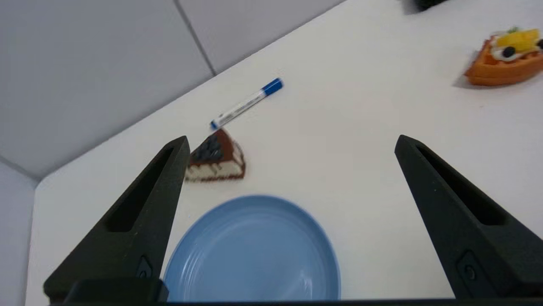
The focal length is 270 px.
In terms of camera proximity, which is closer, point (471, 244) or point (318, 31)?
point (471, 244)

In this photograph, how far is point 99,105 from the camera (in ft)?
1.642

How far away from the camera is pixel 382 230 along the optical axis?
1.001 feet

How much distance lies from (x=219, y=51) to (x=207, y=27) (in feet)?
0.168

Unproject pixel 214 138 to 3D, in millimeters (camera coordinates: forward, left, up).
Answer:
(387, 87, 26)

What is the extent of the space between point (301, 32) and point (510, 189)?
0.455 m

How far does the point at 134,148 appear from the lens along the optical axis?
50.3 centimetres

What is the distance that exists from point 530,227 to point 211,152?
36.5cm

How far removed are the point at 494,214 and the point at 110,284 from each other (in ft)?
0.333

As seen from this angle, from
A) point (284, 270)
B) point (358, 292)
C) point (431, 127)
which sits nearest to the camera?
point (358, 292)

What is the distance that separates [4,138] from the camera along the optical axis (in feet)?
1.511

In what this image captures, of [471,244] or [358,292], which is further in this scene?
[358,292]

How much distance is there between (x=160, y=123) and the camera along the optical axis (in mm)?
522

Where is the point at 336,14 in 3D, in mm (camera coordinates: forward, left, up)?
(581, -130, 303)

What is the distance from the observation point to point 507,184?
0.297 meters

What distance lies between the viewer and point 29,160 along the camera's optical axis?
500 millimetres

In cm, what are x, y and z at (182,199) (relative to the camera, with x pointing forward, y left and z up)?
(40.4, 13.8, -6.3)

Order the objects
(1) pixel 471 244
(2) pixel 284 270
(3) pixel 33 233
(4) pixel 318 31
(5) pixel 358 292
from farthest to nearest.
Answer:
(4) pixel 318 31 > (3) pixel 33 233 > (2) pixel 284 270 > (5) pixel 358 292 > (1) pixel 471 244

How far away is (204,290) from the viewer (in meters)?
0.314

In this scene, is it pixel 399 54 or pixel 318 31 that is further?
pixel 318 31

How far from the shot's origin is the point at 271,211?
341mm

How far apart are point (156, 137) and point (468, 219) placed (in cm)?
50.9

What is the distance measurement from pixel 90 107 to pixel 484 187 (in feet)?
2.012
